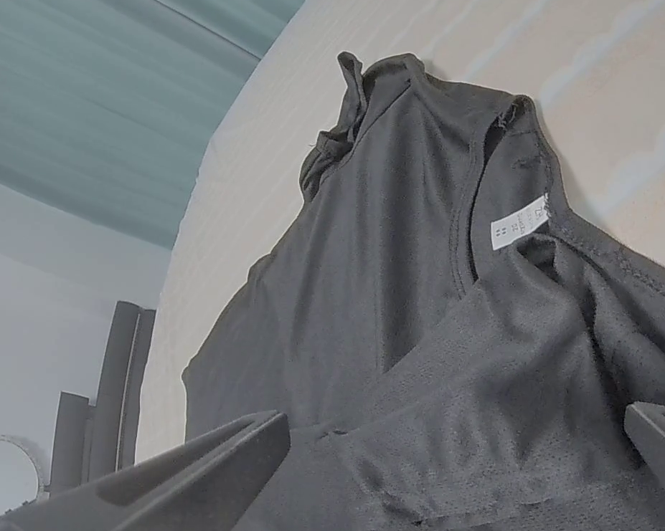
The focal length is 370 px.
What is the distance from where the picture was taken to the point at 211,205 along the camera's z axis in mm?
925

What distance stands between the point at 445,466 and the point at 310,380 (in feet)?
0.515

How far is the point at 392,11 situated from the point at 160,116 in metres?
1.788

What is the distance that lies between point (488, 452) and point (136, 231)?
282.8 cm

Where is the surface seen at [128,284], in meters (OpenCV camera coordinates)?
(-1.380, 0.144, 2.481)

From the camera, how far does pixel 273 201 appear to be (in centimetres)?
50.0

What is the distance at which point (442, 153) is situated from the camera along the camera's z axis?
0.221 meters

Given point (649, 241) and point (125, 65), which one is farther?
point (125, 65)

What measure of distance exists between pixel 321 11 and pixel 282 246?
666 millimetres

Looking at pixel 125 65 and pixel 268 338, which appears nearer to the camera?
pixel 268 338

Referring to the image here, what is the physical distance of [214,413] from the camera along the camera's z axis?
44.9 cm

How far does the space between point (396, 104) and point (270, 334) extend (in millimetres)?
235

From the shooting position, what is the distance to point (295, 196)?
0.436 m

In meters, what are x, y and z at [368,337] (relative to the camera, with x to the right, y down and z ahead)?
(0.021, 0.045, 0.234)

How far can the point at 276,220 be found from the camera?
1.528 feet

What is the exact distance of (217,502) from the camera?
2.99 inches

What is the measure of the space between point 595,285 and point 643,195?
4.5 centimetres

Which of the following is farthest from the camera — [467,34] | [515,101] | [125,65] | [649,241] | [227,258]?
[125,65]

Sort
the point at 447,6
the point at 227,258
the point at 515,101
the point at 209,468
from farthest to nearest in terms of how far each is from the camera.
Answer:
the point at 227,258 → the point at 447,6 → the point at 515,101 → the point at 209,468

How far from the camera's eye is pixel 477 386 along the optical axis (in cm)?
12.6

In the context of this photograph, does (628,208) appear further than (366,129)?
No

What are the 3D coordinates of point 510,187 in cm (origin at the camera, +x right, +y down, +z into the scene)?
(8.8, -3.9, 16.8)

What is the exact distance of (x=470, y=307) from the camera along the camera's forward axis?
14.5 cm
